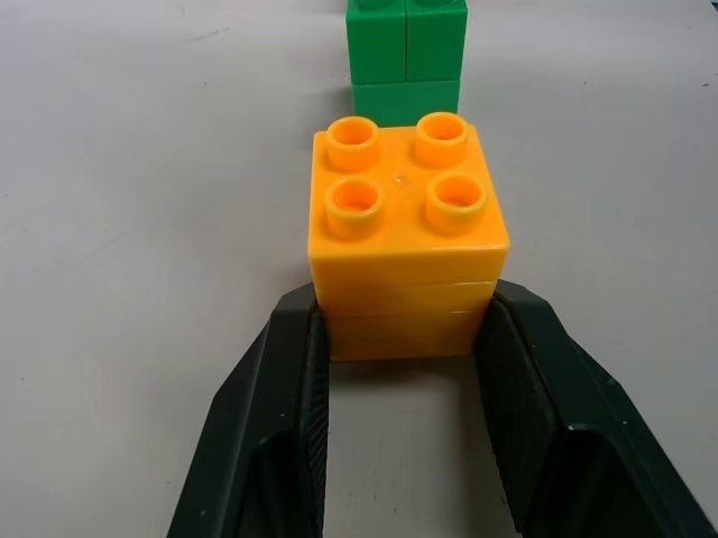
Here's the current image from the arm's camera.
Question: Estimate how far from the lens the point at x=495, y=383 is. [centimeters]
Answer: 8.6 centimeters

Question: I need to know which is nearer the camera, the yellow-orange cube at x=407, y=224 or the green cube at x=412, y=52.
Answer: the yellow-orange cube

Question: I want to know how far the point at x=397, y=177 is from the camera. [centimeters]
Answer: 8.4 centimeters

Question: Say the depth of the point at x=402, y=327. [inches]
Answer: 3.6 inches

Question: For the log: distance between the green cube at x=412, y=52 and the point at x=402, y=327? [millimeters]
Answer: 77 millimeters

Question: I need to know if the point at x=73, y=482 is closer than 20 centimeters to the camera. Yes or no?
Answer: yes

